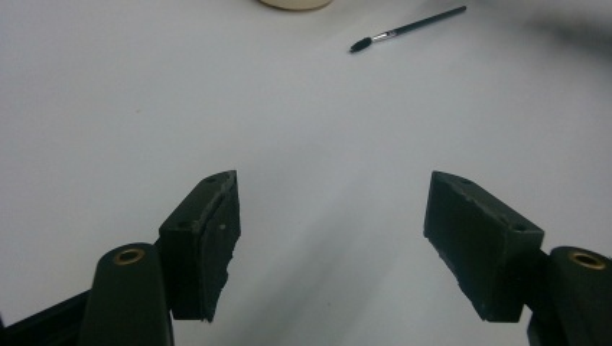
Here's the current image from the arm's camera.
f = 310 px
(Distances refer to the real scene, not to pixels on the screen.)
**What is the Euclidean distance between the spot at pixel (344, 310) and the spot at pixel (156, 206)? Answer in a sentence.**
Measured in 3D, the distance from the spot at pixel (344, 310) to the spot at pixel (156, 206) is 119 millimetres.

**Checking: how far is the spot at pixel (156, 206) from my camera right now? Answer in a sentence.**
From the viewpoint of this photo, the spot at pixel (156, 206) is 180 millimetres away.

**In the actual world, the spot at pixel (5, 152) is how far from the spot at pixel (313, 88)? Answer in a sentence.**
The direct distance between the spot at pixel (5, 152) and the spot at pixel (313, 88) works out to 205 millimetres.

